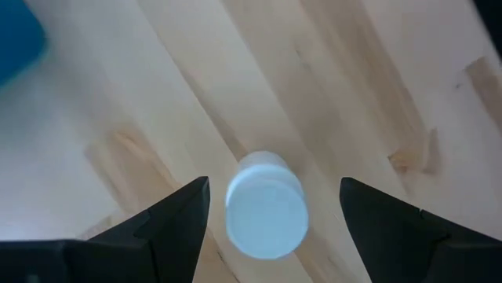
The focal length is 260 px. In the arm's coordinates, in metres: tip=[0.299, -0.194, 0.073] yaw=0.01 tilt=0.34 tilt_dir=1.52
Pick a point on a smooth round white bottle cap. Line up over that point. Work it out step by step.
Smooth round white bottle cap: at (267, 213)
Where the gripper would land: (273, 182)
Error right in the picture ≈ -0.002 m
Error up in the picture ≈ -0.015 m
Picture right, in the arm's axes = (cos(yaw), sin(yaw)) = (cos(0.01), sin(0.01)) = (1.000, 0.010)
Picture up, in the arm's axes = (-sin(yaw), cos(yaw)) = (-0.010, 1.000)
Move = error right × picture right + error up × picture up = -0.002 × (1.000, 0.010) + (-0.015) × (-0.010, 1.000) = (-0.002, -0.015) m
Goal = tip + move = (0.299, -0.194) + (-0.002, -0.015) = (0.297, -0.209) m
Length of the move = √((-0.002)² + (-0.015)²) = 0.015 m
Lined up to begin with (within 0.02 m)? 0.015 < 0.02, so yes
